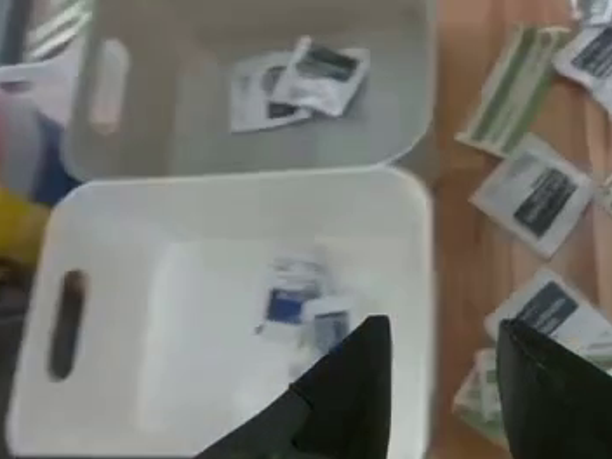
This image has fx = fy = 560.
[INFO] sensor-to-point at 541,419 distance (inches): 3.0
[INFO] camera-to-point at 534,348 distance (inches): 3.4
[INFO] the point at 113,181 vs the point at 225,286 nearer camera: point at 113,181
